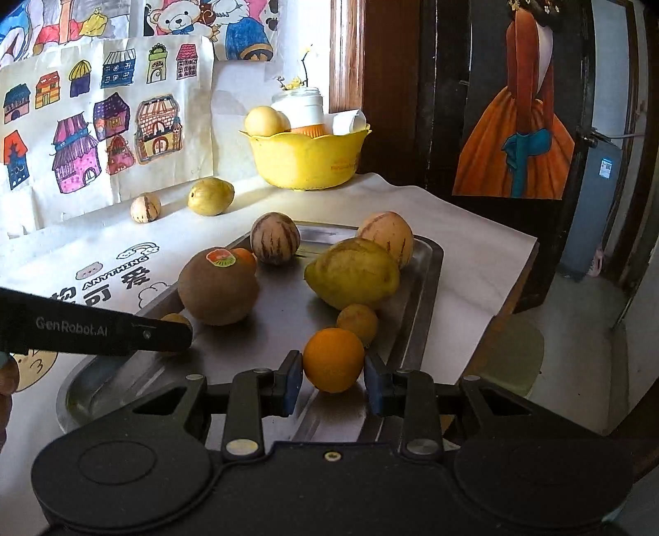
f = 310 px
Could a parallel gripper set to 6 centimeters close around the pale striped melon-like fruit seen at (275,235)? Yes.
Which of the two, the grey tray or the pale striped melon-like fruit seen at (275,235), is further from the camera? Use a full sentence. In this photo, of the grey tray and the pale striped melon-like fruit seen at (275,235), the more distant one is the pale striped melon-like fruit.
Which is closest to the camera between the yellow bowl and the small orange fruit seen at (333,356)? Use a full sentence. Looking at the yellow bowl and the small orange fruit seen at (333,356), what sits nearer the lens is the small orange fruit.
